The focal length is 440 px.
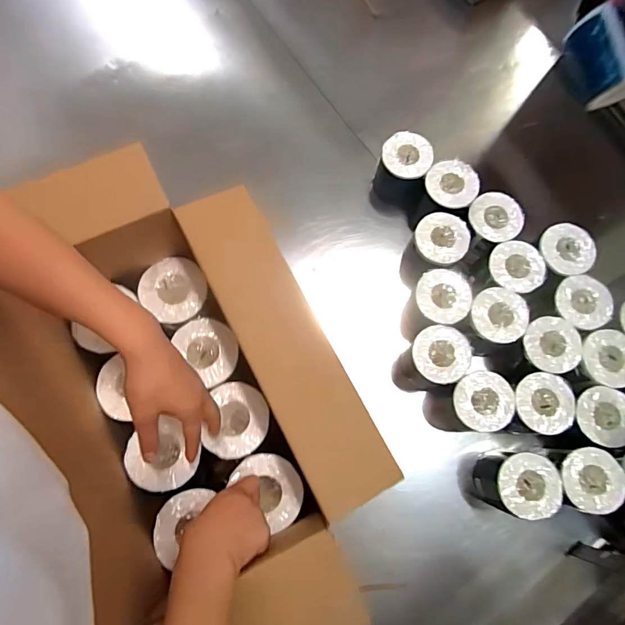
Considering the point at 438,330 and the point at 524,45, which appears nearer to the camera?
the point at 438,330

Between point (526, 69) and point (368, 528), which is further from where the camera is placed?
point (526, 69)

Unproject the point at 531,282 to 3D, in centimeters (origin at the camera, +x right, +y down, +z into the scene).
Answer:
(36.3, -5.0, 73.0)

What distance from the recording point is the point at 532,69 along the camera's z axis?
0.976 metres

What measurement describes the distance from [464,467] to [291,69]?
0.936 metres

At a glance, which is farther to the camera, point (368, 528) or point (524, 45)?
point (524, 45)

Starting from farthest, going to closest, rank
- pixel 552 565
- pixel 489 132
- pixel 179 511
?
pixel 489 132, pixel 552 565, pixel 179 511

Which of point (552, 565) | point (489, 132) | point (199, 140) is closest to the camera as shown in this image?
point (552, 565)

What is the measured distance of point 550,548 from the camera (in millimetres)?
715

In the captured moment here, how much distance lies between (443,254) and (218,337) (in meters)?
0.397

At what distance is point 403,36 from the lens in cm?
99.7

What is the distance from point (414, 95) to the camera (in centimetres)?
98.7

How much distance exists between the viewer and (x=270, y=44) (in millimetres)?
1044

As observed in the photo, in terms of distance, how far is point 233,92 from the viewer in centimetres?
108.0

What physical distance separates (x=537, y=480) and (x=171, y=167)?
1.012m

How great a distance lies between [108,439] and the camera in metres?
0.549

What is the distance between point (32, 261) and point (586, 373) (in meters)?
0.755

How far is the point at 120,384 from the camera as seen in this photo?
0.566 m

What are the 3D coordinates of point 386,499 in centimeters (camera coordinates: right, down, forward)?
(12.8, 32.5, 76.3)

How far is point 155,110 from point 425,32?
677mm

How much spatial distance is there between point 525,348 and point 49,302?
0.655 meters

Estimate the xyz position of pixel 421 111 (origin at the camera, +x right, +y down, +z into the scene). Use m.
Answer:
(0.243, -0.449, 0.983)

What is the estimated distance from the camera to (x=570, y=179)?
951 millimetres
